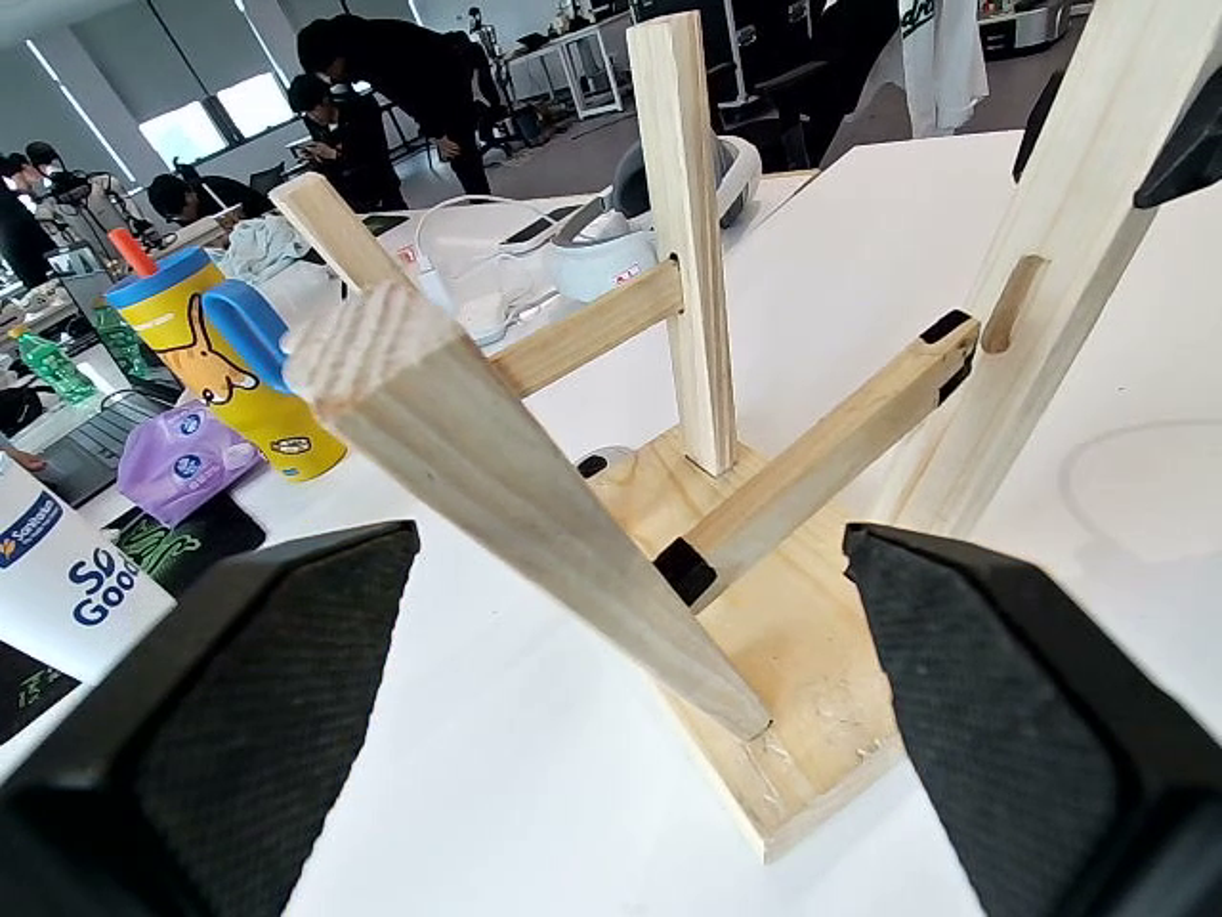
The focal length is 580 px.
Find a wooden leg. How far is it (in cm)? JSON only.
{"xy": [690, 234], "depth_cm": 22.7}
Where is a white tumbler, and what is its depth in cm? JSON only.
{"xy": [79, 602], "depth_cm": 36.3}
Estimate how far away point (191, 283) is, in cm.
46.4
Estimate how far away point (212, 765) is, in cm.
5.3
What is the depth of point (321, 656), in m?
0.070
